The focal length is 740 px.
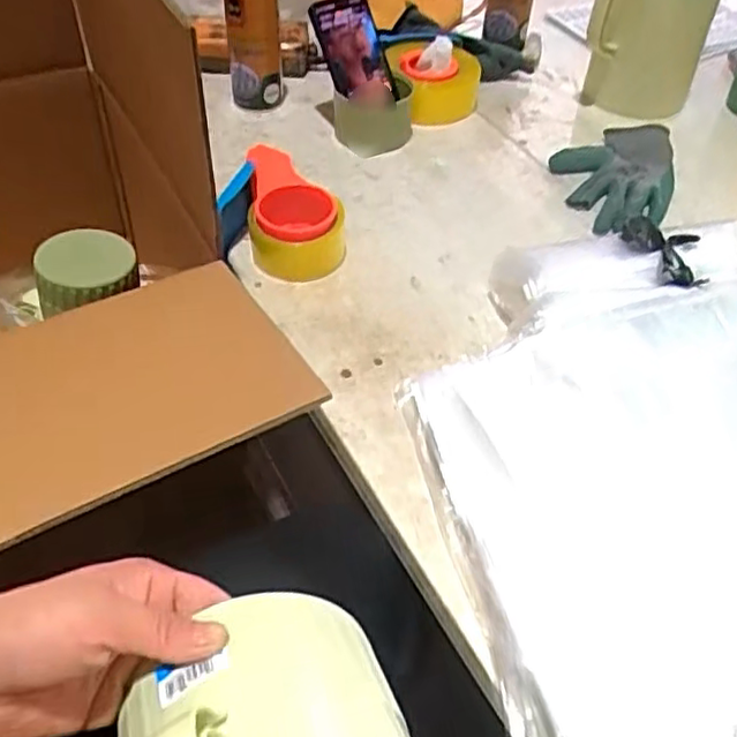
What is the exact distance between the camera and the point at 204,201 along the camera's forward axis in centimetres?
110.2

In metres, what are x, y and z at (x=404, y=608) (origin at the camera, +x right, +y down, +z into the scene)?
(0.031, 0.208, 0.643)

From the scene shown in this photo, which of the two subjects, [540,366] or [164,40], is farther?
[164,40]

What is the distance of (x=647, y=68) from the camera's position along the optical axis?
0.935 metres

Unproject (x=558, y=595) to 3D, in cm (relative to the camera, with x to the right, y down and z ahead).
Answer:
(12.5, 14.9, 48.7)

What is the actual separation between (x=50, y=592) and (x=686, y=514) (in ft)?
1.236

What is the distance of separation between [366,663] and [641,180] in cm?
66.6

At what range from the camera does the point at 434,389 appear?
0.589 meters

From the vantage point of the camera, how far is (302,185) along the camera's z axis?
2.417 ft

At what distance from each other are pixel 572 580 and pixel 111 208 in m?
0.946

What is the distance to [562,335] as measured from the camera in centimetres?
58.3

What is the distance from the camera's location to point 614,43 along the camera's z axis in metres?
0.919

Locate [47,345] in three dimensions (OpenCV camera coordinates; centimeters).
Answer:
(-26.2, -1.9, 60.3)

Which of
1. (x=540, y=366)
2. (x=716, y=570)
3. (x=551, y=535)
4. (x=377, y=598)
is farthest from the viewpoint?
(x=377, y=598)

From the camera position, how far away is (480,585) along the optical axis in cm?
48.9

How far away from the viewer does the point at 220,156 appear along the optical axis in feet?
3.018

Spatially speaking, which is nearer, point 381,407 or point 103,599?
point 103,599

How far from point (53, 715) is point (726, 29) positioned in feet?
4.337

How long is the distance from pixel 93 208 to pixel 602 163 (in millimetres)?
762

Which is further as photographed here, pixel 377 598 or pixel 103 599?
pixel 377 598

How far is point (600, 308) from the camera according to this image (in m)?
0.612

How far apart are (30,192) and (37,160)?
0.069m

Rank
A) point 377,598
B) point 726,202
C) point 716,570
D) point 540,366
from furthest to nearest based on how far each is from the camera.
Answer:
point 726,202, point 377,598, point 540,366, point 716,570
